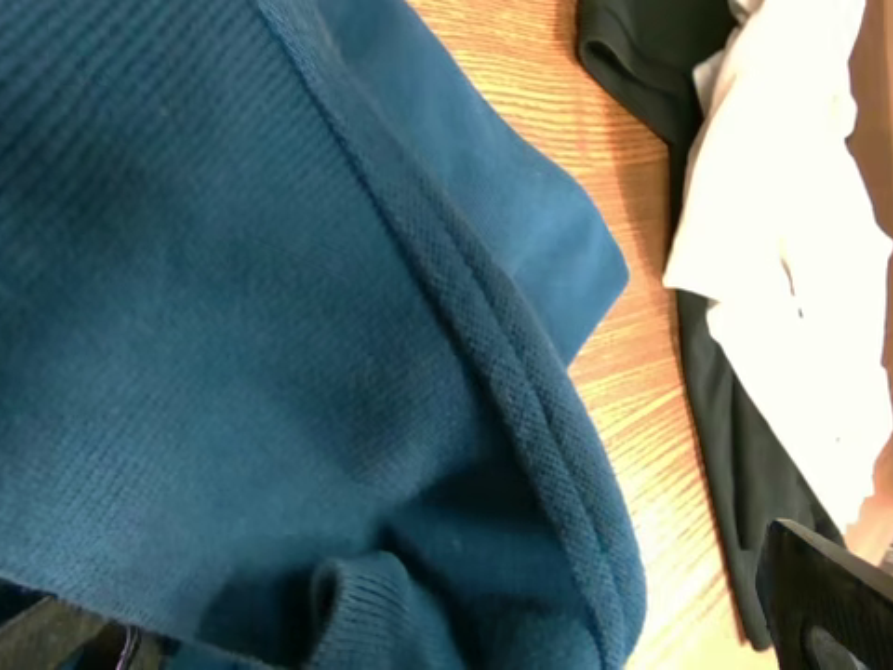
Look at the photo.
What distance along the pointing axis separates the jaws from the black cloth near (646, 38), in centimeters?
Approximately 24.6 centimeters
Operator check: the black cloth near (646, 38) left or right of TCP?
Right
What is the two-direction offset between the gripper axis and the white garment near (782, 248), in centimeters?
16.7 centimeters right; 2.7 centimeters down
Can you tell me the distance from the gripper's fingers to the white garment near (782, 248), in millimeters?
Approximately 293 millimeters
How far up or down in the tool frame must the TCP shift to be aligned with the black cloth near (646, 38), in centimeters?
7.4 centimeters up
